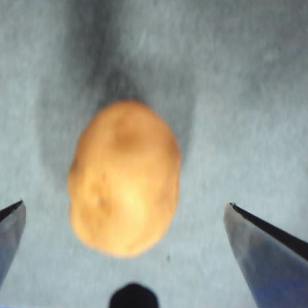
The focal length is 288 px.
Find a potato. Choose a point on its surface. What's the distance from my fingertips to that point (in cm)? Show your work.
Where the fingertips would meet: at (130, 208), depth ≈ 13.4 cm
Potato: at (125, 186), depth ≈ 13.9 cm
Ahead = object depth - fingertip depth = 13.9 - 13.4 = 0.5 cm
Right of the fingertips ≈ -0.2 cm
Down from the fingertips ≈ -1.0 cm
Total distance = sqrt(ahead^2 + right^2 + down^2) = sqrt(0.5^2 + (-0.2)^2 + (-1.0)^2) = 1.1 cm
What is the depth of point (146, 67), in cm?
17.7
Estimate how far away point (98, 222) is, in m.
0.15
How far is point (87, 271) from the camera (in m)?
0.24
